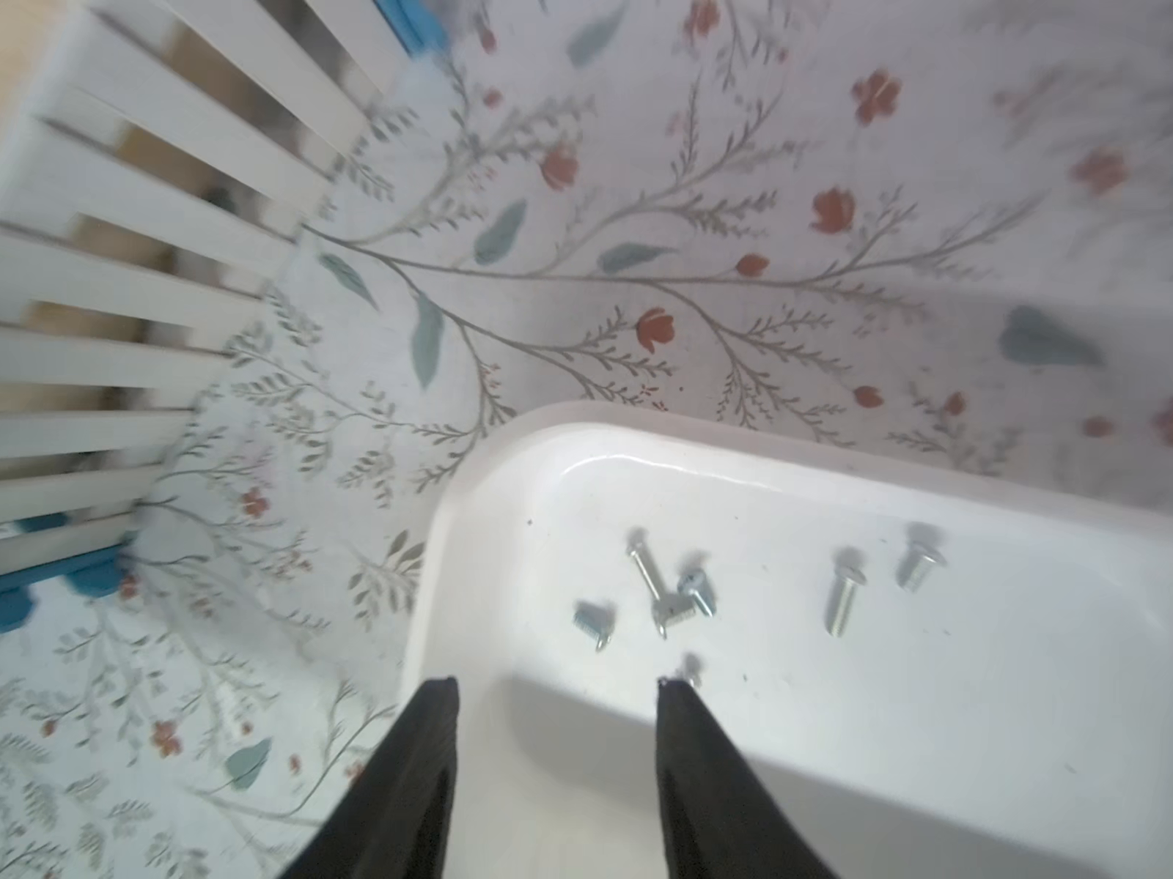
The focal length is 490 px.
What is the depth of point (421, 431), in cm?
22.2
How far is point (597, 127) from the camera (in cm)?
20.1
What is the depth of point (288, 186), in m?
0.209
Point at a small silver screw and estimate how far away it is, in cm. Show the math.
Pixel: (850, 578)
Edge pixels: (841, 635), (851, 567)
Size in the image = sqrt((851 - 841)^2 + (635 - 567)^2) = 69 px
Real size: about 2.4 cm
Distance = focal length * real size / size in the image = 490 * 2.4 / 69 = 17.0 cm
